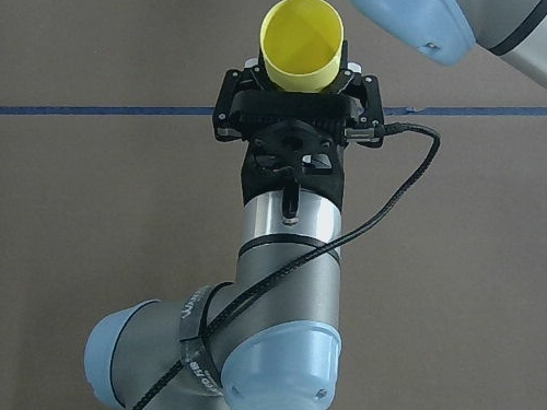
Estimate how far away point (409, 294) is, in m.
0.822
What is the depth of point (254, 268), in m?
0.526
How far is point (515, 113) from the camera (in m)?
0.899
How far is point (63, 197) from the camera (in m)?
0.856
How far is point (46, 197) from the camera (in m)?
0.856
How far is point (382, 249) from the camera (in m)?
0.837
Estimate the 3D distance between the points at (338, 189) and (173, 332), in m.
0.157
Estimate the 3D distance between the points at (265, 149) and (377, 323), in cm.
34.4
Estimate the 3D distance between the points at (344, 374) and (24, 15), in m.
0.582
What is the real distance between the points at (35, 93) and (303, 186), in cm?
49.3
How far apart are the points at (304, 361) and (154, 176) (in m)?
0.440
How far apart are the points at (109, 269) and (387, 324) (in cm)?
30.5
